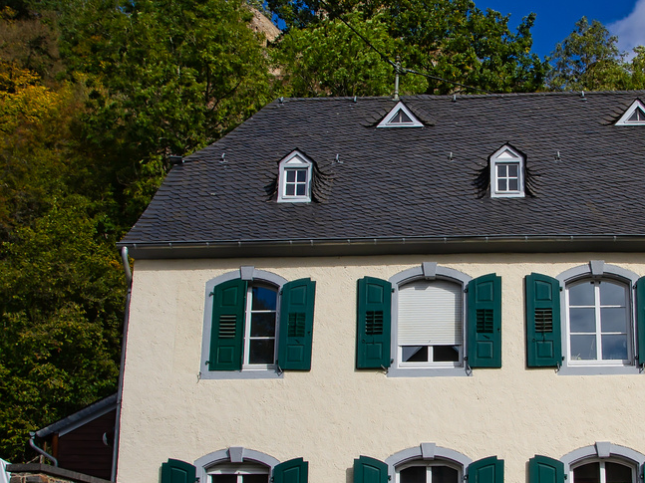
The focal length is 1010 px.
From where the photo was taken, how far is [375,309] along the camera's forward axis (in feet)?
41.3

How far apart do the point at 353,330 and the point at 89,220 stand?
10547 mm

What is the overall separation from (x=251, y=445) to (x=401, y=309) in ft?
8.18

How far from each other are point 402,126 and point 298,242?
3.13 meters

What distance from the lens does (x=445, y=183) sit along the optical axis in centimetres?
1375

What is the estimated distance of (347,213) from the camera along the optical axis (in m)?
13.5

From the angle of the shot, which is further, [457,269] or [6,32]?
[6,32]

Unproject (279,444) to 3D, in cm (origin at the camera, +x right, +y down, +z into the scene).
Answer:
(-51, 247, 1227)

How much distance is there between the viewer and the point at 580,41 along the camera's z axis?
3136 centimetres

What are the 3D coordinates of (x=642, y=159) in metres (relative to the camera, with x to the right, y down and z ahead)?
(4.44, -1.15, 13.65)

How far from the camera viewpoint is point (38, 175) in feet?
79.9

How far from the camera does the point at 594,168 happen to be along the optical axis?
1361 cm

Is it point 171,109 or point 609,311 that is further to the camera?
point 171,109

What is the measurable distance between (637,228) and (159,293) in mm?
6163

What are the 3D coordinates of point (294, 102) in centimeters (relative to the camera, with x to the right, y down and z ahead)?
(-39, -217, 1626)

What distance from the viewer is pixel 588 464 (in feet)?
38.1

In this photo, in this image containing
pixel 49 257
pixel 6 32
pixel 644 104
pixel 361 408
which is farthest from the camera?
pixel 6 32

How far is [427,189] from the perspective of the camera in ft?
44.9

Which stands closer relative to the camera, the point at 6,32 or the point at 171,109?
the point at 171,109

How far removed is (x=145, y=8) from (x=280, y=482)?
60.1 ft

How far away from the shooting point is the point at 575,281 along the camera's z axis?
40.6ft

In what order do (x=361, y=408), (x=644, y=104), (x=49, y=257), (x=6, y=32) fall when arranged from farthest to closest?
(x=6, y=32) → (x=49, y=257) → (x=644, y=104) → (x=361, y=408)

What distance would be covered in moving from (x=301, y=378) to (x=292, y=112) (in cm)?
501
